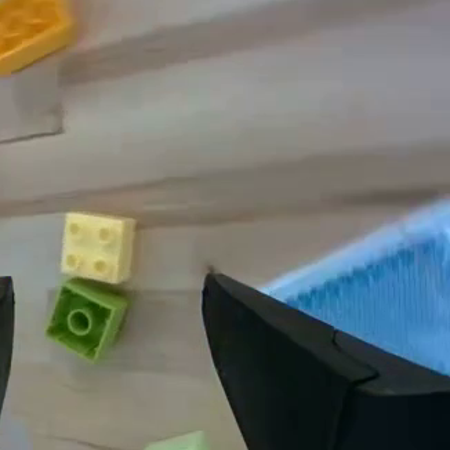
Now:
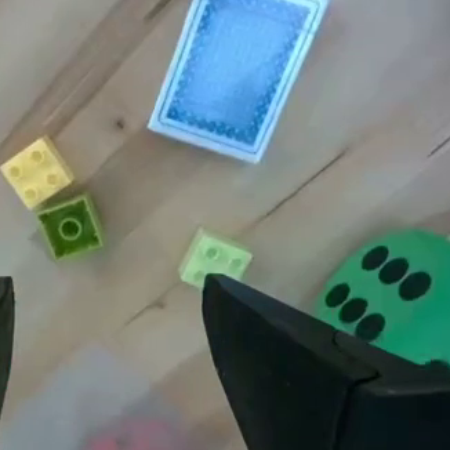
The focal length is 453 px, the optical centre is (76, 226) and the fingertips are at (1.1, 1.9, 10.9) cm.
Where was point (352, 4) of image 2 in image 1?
out of view
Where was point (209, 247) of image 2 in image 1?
out of view
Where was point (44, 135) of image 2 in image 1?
[132, 219]
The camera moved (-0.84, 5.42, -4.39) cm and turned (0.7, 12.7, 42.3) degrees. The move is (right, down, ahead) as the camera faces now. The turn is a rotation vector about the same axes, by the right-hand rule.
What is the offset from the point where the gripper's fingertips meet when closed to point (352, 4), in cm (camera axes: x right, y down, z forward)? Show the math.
In image 1: out of view, so can't triangulate
Depth by eye ≈ 24.2 cm
Right of the camera ≈ 15.0 cm
Down from the camera ≈ -12.0 cm
Offset = (right, down, depth) - fingertips = (15.0, -12.0, 24.2) - (1.1, 1.9, 10.9) = (13.9, -13.9, 13.3) cm
Between the fingers? no
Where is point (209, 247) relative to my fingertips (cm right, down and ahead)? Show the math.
In image 1: out of view, so can't triangulate
Depth by eye ≈ 26.5 cm
Right of the camera = (x - centre x) × depth / focal length = (209 - 76) × 26.5 / 453 = 7.8 cm
Down from the camera = (y - centre y) × depth / focal length = (247 - 226) × 26.5 / 453 = 1.2 cm
Offset = (right, down, depth) - fingertips = (7.8, 1.2, 26.5) - (1.1, 1.9, 10.9) = (6.7, -0.7, 15.6) cm
Between the fingers? no
